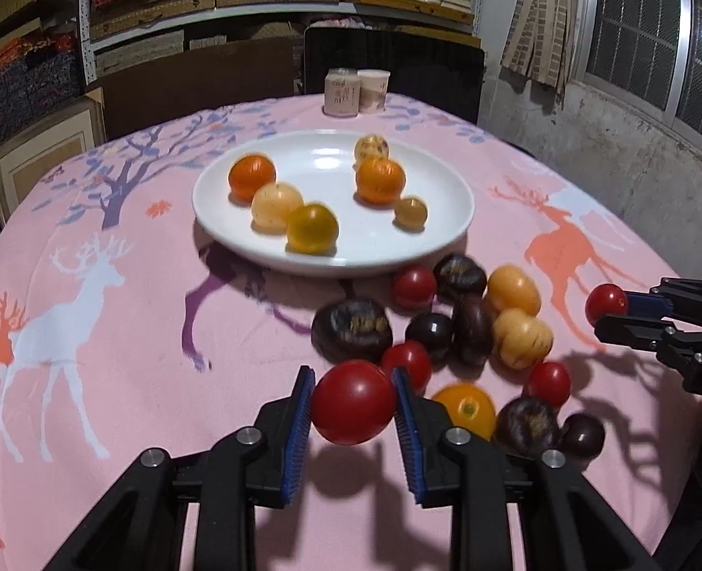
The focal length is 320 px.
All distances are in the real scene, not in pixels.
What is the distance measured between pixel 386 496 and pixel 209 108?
143.0cm

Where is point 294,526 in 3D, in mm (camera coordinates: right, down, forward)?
(-26, 110, 115)

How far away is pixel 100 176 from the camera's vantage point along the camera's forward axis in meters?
0.362

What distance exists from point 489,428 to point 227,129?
1.823ft

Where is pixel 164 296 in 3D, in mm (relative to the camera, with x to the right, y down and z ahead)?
(-138, 7, 210)

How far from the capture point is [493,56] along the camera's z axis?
1.345m

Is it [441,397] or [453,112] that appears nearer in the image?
[441,397]

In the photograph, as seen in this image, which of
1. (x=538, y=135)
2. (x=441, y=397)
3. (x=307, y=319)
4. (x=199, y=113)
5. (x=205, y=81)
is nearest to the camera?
(x=441, y=397)

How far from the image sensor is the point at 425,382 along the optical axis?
0.161 meters

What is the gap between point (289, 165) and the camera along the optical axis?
34.7cm

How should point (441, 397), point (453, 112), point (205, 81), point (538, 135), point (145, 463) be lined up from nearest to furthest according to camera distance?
1. point (145, 463)
2. point (441, 397)
3. point (205, 81)
4. point (538, 135)
5. point (453, 112)

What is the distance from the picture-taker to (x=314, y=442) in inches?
5.84

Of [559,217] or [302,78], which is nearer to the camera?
[559,217]

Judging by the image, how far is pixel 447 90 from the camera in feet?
4.665

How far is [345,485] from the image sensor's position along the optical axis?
0.436 feet

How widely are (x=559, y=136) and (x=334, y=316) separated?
166.1 centimetres

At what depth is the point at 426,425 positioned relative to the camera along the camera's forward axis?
0.277ft

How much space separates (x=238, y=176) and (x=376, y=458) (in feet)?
0.822

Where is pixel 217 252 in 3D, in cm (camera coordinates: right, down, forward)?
(-11.0, -2.8, 24.8)

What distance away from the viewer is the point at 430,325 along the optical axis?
178 mm

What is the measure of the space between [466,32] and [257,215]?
6.207 feet

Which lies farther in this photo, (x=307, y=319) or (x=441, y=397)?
(x=307, y=319)

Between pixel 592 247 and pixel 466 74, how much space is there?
1592 millimetres
